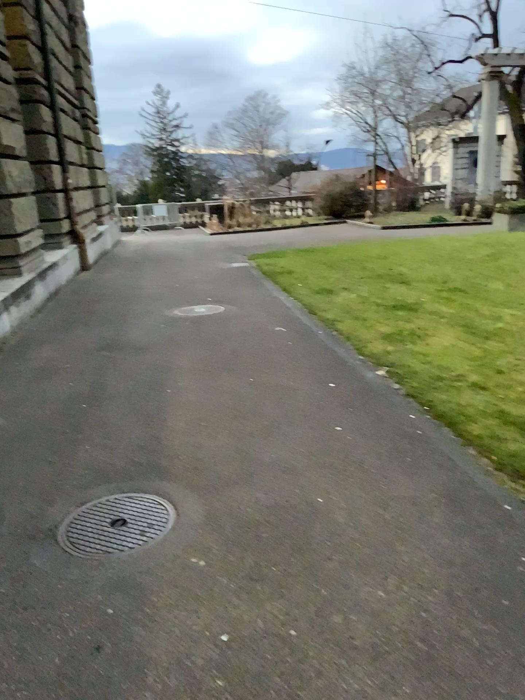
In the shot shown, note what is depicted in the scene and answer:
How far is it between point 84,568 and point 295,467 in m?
1.23

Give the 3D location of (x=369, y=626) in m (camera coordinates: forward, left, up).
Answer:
(2.02, -0.37, -0.98)

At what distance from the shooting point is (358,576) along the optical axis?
227 centimetres

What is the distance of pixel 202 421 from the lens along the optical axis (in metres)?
3.87

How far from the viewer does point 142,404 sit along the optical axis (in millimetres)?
4195

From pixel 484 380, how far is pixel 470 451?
115 cm

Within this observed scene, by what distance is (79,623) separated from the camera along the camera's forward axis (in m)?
2.10

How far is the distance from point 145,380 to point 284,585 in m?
2.76

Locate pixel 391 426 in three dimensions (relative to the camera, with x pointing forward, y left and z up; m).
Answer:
(3.66, -0.81, -0.53)

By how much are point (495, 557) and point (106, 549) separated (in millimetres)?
1631

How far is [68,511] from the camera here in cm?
284

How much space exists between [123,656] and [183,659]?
204mm

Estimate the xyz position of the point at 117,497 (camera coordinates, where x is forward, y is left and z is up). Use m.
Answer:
(2.96, 0.73, -0.79)

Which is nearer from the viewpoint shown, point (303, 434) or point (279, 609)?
point (279, 609)

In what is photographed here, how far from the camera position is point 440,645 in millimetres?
1915

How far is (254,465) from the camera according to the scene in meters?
3.24

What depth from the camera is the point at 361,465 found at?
10.4 ft

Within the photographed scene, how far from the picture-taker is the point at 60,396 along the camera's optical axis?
4406 millimetres

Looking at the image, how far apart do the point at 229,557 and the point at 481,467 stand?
146 centimetres
